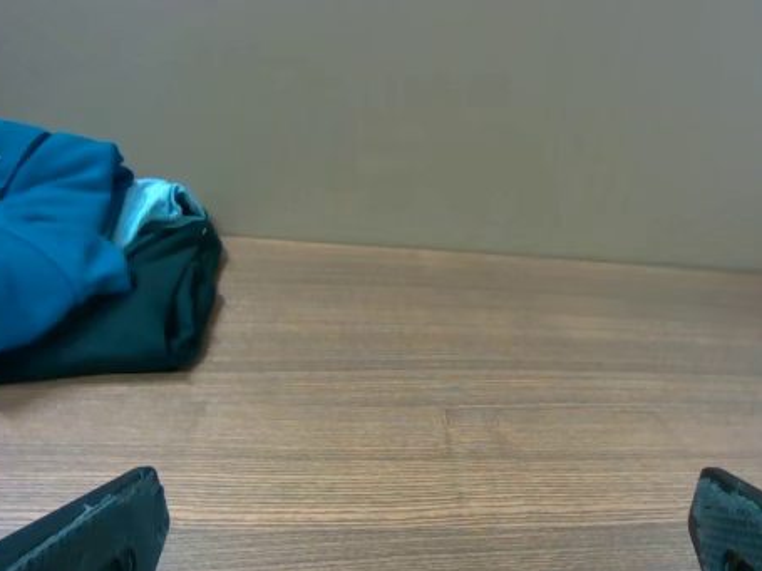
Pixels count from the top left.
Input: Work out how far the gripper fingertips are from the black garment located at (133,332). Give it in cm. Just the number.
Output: 33.8
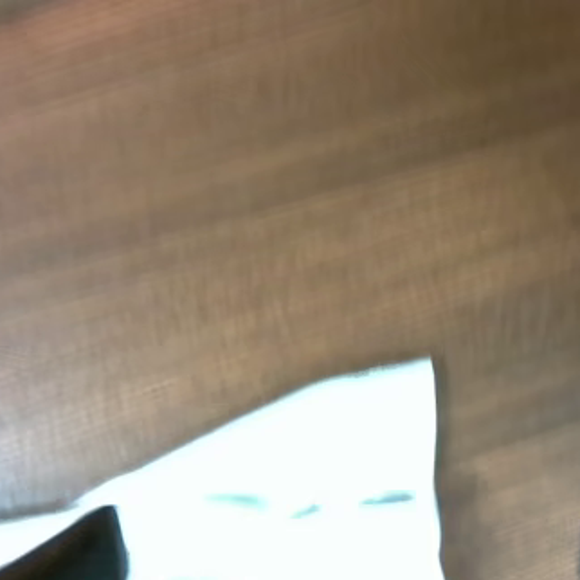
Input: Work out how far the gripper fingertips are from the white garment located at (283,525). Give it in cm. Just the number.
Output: 14.2
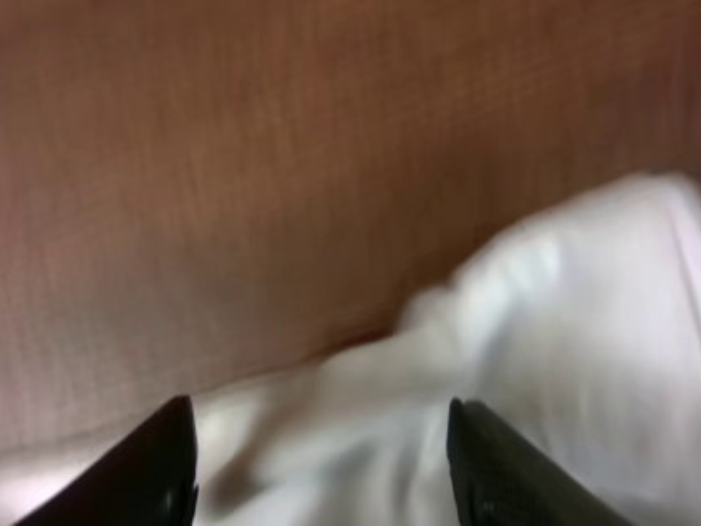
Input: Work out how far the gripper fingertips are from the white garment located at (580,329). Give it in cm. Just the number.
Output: 5.3
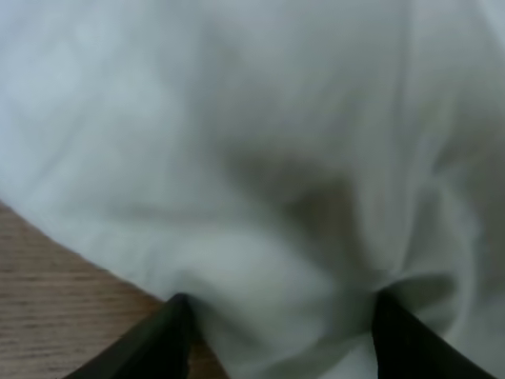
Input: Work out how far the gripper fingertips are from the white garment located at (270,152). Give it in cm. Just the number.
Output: 4.5
